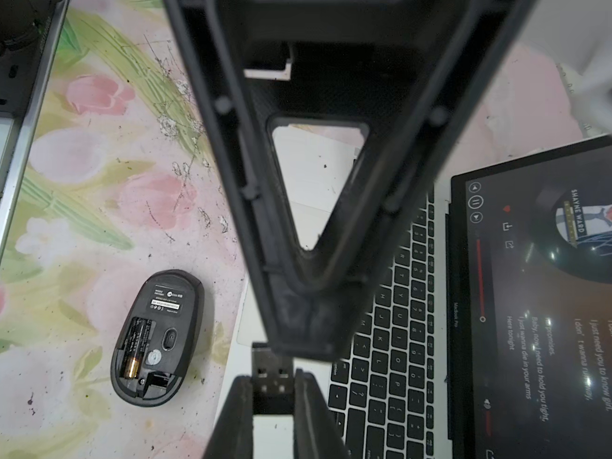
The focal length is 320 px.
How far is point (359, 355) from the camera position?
0.304 metres

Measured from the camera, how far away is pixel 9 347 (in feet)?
0.760

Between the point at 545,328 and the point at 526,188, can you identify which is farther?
the point at 526,188

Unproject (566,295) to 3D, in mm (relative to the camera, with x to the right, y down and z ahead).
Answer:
(210, 49, 287)

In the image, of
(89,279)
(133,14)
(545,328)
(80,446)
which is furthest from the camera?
(133,14)

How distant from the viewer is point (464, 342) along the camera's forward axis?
329mm

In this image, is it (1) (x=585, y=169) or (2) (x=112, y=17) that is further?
(2) (x=112, y=17)

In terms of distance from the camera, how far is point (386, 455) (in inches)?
11.31

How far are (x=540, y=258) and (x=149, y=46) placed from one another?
45.0 centimetres

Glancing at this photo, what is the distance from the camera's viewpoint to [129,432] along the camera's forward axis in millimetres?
243

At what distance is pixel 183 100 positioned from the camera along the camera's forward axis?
0.335 meters

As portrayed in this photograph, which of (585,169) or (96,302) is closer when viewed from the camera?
(96,302)

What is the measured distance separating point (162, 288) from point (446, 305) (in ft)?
0.910

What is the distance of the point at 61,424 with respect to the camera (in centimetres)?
23.1

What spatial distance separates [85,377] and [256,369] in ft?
0.769

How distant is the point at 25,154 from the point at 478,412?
1.546 ft

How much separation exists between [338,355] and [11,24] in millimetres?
418

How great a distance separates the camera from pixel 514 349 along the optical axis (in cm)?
29.9

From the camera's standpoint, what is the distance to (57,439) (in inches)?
8.95

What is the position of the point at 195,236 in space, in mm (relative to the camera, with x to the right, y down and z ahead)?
(-109, 6, 299)

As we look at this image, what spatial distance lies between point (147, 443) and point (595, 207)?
0.407m

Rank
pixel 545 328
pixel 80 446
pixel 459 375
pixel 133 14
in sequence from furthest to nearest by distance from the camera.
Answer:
pixel 133 14
pixel 459 375
pixel 545 328
pixel 80 446

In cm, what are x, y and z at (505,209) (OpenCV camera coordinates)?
(19.7, -2.0, 34.0)
